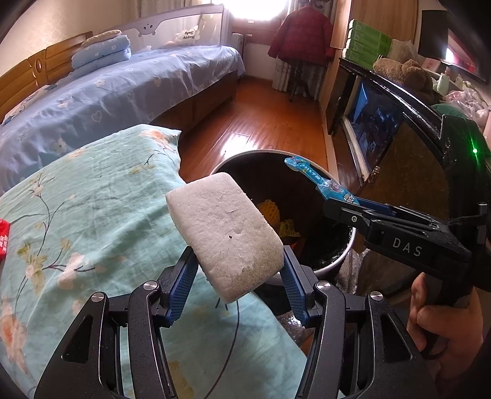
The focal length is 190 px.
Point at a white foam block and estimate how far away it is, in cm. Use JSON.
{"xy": [237, 249], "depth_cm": 10.0}
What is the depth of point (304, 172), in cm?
18.6
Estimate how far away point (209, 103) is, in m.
1.133
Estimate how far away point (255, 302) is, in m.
0.144
